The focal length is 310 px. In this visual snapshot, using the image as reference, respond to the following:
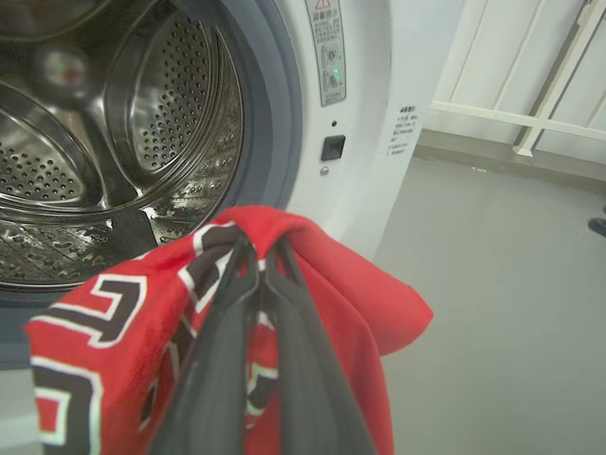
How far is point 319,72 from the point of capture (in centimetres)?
24.2

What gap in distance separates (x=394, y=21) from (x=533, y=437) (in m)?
0.73

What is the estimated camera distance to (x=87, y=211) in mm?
560

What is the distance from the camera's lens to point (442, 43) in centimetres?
27.0

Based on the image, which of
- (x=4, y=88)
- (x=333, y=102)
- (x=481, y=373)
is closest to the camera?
(x=333, y=102)

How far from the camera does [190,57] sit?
53.0cm

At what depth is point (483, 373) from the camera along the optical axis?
0.69 metres

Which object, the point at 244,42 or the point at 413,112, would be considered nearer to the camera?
the point at 244,42

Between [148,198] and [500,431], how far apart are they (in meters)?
0.79

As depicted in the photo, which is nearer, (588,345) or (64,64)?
(64,64)

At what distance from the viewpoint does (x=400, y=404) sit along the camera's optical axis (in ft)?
2.00

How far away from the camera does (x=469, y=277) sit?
92.1 cm

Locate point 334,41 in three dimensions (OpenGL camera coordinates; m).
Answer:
(0.023, 0.140, -0.234)

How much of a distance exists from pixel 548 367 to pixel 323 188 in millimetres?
733

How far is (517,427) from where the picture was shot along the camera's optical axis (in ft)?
1.99

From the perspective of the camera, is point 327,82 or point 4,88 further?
point 4,88

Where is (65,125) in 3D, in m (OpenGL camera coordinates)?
(-0.393, 0.170, -0.471)

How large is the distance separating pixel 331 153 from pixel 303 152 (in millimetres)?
31

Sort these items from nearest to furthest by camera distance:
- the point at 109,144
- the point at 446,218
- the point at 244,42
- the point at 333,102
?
the point at 244,42 < the point at 333,102 < the point at 109,144 < the point at 446,218

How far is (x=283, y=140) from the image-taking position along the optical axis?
25.7 cm

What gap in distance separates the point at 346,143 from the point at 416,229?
2.792 ft

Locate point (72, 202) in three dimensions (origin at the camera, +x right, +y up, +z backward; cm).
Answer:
(-43.6, 4.7, -54.2)

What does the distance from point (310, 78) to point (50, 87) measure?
44.9 centimetres
